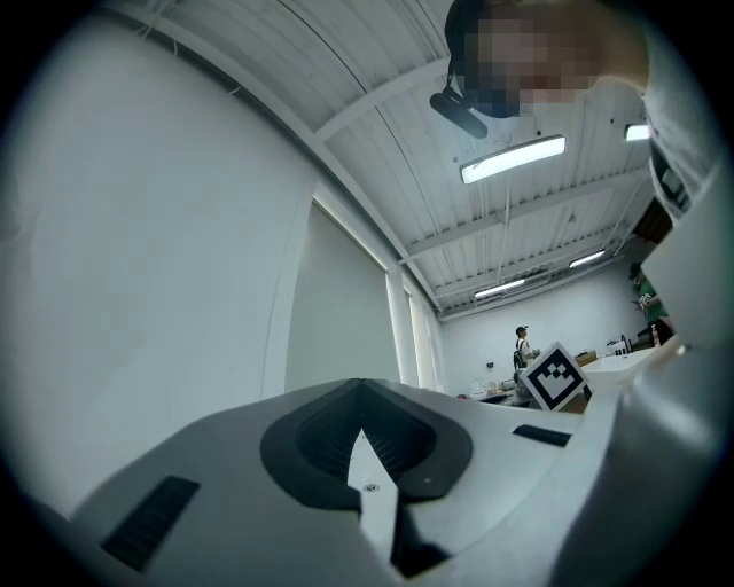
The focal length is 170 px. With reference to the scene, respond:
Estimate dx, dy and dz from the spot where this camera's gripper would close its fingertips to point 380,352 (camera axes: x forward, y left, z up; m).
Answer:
(1.563, -0.143, -0.545)

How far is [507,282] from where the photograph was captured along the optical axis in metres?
3.298

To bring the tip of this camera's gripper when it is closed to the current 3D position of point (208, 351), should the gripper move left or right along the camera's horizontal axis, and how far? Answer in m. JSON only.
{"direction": "left", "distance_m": 0.489}

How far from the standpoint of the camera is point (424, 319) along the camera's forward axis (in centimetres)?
324.0

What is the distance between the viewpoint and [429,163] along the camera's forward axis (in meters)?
1.423

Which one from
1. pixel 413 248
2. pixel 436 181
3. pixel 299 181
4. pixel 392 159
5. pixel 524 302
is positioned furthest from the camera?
pixel 524 302

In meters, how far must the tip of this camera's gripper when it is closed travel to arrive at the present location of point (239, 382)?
0.599

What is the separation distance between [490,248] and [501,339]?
8.868ft

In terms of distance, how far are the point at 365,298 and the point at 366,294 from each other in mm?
64

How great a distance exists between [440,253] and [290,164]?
2522 mm

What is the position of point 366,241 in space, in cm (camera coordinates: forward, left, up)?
(194.5, -1.6, 59.7)

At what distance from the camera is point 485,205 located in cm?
184.8

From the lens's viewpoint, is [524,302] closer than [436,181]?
No

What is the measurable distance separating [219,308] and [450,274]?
3.676 metres

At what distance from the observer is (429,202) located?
185.1 centimetres

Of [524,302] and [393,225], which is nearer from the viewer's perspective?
[393,225]

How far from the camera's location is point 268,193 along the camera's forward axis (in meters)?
0.793

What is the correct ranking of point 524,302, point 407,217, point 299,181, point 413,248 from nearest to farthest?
point 299,181
point 407,217
point 413,248
point 524,302

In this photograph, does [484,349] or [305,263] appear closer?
[305,263]

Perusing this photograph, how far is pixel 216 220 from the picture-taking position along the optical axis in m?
0.520

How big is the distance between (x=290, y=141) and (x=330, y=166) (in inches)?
15.78

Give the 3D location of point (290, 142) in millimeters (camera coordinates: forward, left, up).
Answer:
(1071, 600, 1217)

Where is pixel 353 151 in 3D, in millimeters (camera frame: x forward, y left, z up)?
(1319, 102, 1289)

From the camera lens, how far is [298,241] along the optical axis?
2.978ft

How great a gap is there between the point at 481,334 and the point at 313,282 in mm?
4697

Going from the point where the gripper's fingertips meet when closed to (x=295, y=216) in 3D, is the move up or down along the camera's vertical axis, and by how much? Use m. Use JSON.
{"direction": "up", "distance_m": 0.511}

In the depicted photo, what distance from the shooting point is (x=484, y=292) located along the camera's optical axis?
3.424m
